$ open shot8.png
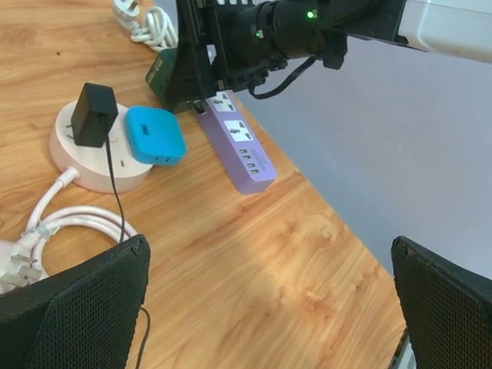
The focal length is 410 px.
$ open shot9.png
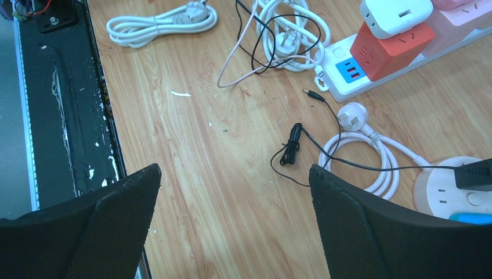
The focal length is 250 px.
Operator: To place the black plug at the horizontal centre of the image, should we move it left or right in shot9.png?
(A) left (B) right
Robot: A
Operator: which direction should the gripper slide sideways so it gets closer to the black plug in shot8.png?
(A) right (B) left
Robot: B
